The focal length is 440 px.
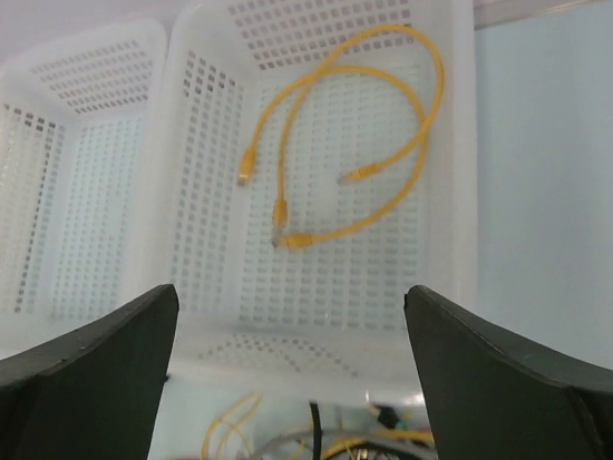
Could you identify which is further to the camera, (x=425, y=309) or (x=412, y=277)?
(x=412, y=277)

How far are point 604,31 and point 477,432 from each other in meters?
0.414

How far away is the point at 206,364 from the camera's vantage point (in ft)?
1.040

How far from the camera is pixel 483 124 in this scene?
0.394 meters

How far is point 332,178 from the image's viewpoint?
0.426m

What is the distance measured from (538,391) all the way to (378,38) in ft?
1.347

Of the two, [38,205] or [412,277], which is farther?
[38,205]

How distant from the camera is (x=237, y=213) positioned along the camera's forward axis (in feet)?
1.488

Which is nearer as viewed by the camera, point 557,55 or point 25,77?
point 557,55

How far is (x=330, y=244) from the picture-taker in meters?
0.408

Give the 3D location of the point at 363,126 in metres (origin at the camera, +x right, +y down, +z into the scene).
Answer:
(0.055, -0.100, 0.428)

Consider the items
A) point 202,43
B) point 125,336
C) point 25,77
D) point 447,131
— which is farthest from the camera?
point 25,77

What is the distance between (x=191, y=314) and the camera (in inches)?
15.54

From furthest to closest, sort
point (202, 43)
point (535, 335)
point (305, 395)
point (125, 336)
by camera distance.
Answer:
1. point (202, 43)
2. point (535, 335)
3. point (305, 395)
4. point (125, 336)

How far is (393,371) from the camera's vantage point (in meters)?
0.276

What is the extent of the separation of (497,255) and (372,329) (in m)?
0.120

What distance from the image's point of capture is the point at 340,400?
0.913 ft

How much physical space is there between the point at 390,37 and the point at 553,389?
16.16 inches

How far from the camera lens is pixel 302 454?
37.5 centimetres

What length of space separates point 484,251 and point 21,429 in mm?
359

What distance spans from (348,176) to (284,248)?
0.092 metres

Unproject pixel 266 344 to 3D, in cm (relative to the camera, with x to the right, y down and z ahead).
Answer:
(-3.4, 9.8, 36.7)

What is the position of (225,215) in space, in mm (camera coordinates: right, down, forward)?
(-83, -15, 446)
